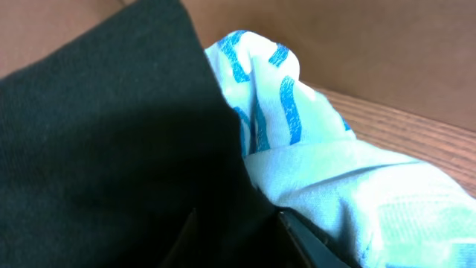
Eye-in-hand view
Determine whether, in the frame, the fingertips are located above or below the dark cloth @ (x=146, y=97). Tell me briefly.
The fingertips appear below the dark cloth @ (x=146, y=97) in the frame.
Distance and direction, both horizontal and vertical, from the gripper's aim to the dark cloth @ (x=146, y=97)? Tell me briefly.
I'd say 3.6 cm left and 4.3 cm up.
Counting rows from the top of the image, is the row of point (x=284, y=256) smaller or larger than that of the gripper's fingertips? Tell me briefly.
The row number is larger for point (x=284, y=256).
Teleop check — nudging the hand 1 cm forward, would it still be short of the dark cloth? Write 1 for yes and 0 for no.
1
